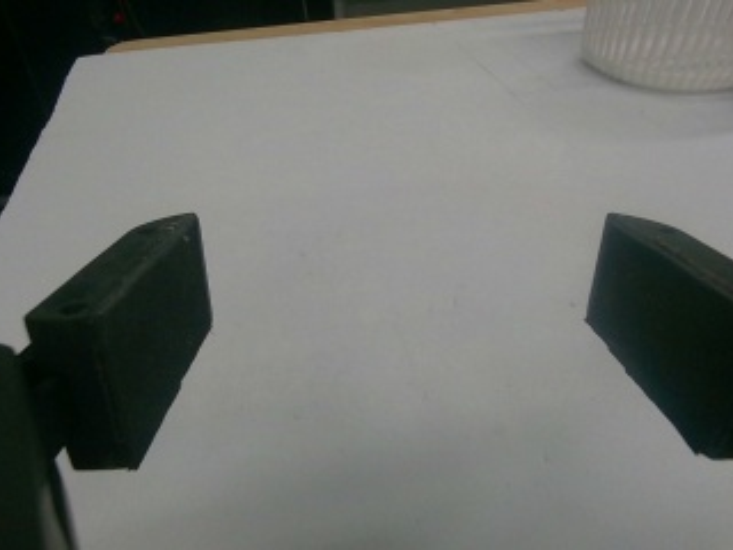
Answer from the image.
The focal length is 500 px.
the spot at column 296, row 491 further than 0.08 m from cam
Yes.
Report the depth value at the spot at column 85, row 131. In meters, please. Just the number.
0.282
From the camera, how far is the spot at column 470, row 92 in meters? Just the number.
0.310
Is the basket @ column 692, row 40 more distant from the camera than 0.13 m?
Yes.
Between the spot at column 653, row 372 and the spot at column 663, row 434, what's closest to the camera?
spot at column 653, row 372
Say whether the spot at column 445, row 305 is located less than 0.09 m from the camera that shot this.
No.
Q: distance between the basket @ column 692, row 40 and the spot at column 296, row 491 in meters? Just the number.
0.316
what depth is the spot at column 51, row 264 at
In meters, please. Just the number.
0.199
